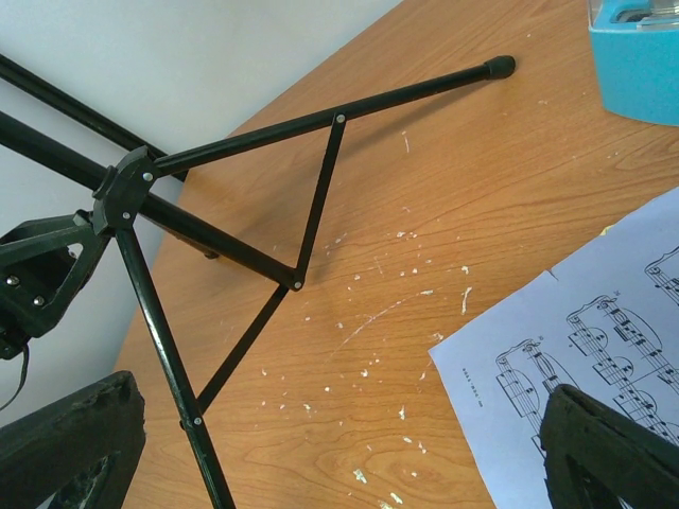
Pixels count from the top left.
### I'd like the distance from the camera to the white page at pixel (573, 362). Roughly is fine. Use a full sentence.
The white page at pixel (573, 362) has a depth from the camera of 0.22 meters.

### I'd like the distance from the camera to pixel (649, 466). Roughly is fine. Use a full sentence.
Pixel (649, 466) has a depth from the camera of 0.06 meters.

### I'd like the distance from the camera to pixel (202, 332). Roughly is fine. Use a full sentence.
Pixel (202, 332) has a depth from the camera of 0.55 meters.

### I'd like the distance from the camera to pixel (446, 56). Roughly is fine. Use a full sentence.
Pixel (446, 56) has a depth from the camera of 0.43 meters.

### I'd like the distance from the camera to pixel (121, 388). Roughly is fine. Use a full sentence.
Pixel (121, 388) has a depth from the camera of 0.09 meters.

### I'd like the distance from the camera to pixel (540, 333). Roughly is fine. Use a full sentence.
Pixel (540, 333) has a depth from the camera of 0.24 meters.

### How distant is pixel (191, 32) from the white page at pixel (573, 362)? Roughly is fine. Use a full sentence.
From the white page at pixel (573, 362) to pixel (191, 32) it is 0.70 meters.

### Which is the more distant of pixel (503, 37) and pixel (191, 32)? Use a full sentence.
Between pixel (191, 32) and pixel (503, 37), the one that lies farther from the camera is pixel (191, 32).

